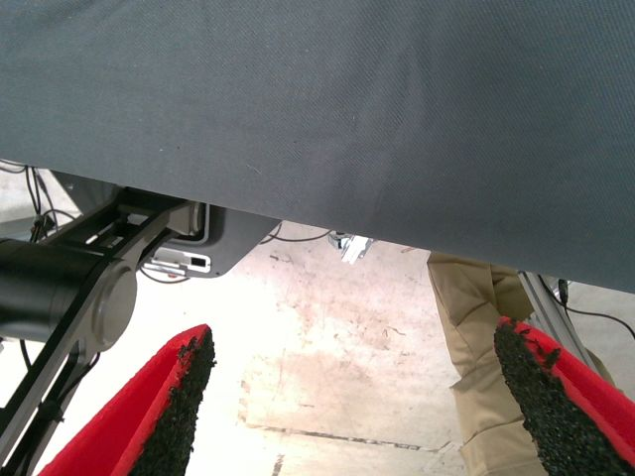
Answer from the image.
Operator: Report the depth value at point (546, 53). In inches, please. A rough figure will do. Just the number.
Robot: 6
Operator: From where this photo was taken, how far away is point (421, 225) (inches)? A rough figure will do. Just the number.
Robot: 8
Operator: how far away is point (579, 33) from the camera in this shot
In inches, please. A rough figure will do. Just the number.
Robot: 6
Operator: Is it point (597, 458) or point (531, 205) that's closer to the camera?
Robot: point (597, 458)
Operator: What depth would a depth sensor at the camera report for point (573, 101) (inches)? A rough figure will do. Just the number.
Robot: 6
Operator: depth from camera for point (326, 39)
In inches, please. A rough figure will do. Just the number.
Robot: 6
